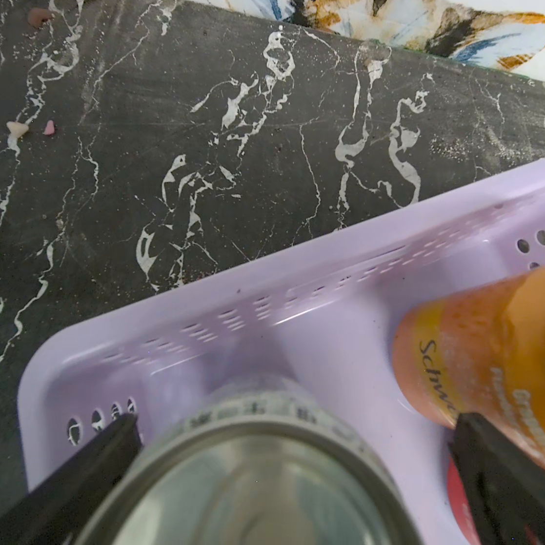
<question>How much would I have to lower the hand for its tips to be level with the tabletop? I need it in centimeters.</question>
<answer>around 9.7 cm</answer>
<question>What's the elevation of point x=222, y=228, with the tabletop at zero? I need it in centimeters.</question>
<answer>around 0.0 cm</answer>
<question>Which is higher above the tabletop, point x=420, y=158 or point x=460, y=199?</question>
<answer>point x=460, y=199</answer>
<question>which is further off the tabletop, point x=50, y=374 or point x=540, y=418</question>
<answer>point x=540, y=418</answer>
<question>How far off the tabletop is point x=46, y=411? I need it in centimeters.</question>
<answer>around 7.9 cm</answer>
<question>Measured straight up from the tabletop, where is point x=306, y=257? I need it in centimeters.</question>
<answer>around 8.2 cm</answer>
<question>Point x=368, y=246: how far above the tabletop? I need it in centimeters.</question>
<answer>around 8.1 cm</answer>
